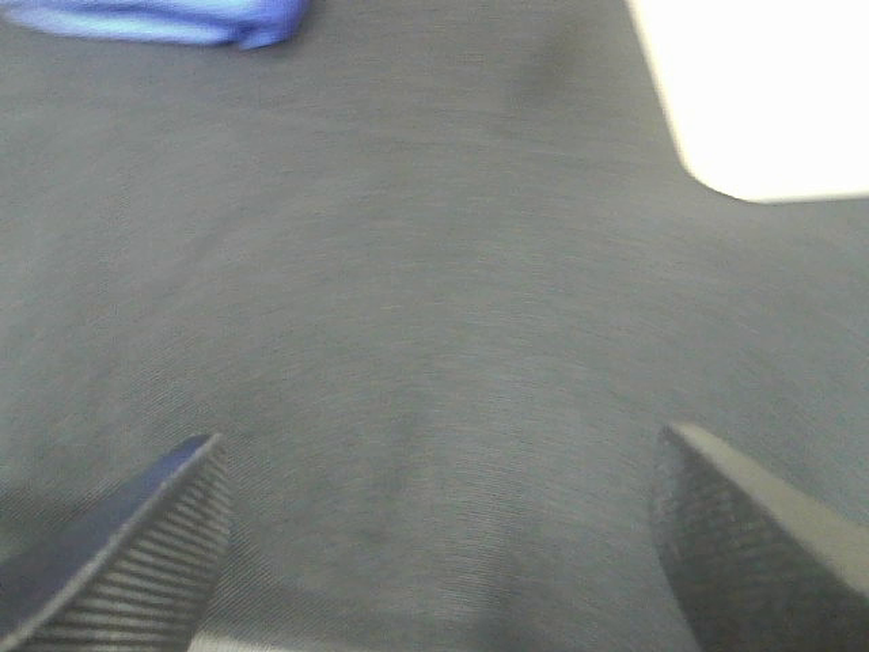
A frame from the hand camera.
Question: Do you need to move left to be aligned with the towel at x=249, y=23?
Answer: Yes

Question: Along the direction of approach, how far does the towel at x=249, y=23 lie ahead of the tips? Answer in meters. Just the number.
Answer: 0.378

